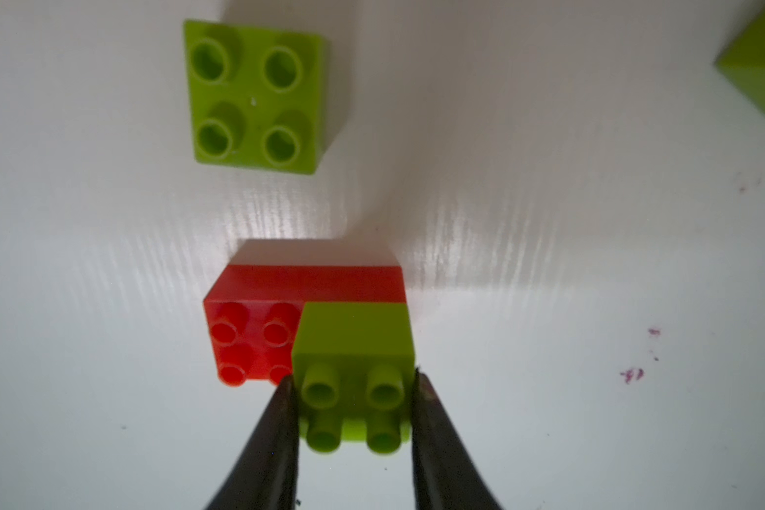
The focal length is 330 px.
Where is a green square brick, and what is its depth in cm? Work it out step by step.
Pixel: (255, 70)
Opposite edges: (189, 91), (323, 104)
Apparent size = sqrt((323 - 189)^2 + (104 - 91)^2) = 135 px
True size: about 3.3 cm
Distance from the camera = focal length * true size / apparent size = 330 * 3.3 / 135 = 8.1 cm
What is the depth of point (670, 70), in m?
0.096
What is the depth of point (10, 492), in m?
0.161
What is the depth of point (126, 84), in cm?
9.7
